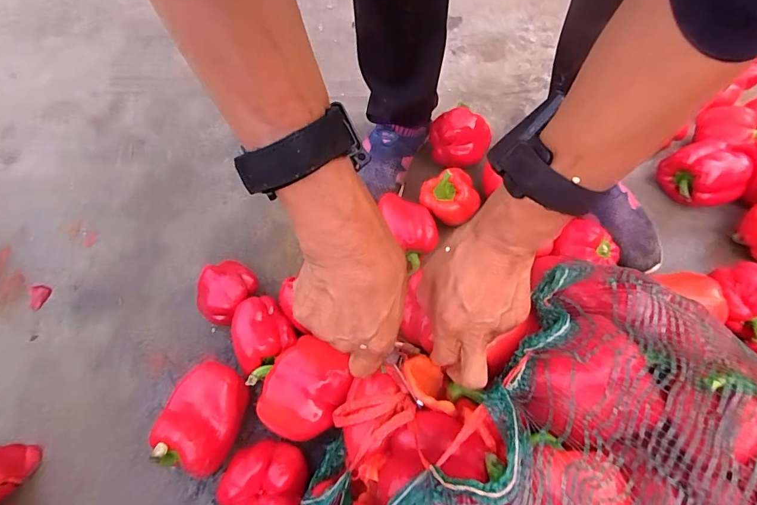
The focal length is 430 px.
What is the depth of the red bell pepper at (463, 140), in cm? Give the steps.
Endpoints: (428, 137), (492, 137)
Physical span ≈ 9.6 cm
Span in the image = 492 − 428 = 64 px
Depth = focal length × physical span ÷ span in the image = 430 × 9.6 ÷ 64 = 64.5 cm
